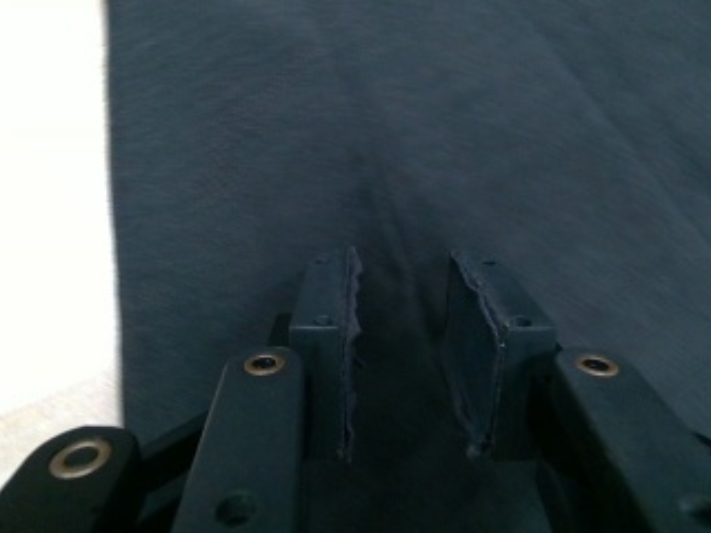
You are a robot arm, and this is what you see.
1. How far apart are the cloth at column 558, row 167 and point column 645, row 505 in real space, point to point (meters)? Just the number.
0.090
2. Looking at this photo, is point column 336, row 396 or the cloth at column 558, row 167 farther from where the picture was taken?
cloth at column 558, row 167
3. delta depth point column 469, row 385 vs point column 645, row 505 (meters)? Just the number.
0.038
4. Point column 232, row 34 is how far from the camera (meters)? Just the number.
0.149
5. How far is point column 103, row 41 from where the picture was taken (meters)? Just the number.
0.150
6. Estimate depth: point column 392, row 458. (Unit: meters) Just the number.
0.090
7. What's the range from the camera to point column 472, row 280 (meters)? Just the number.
0.085
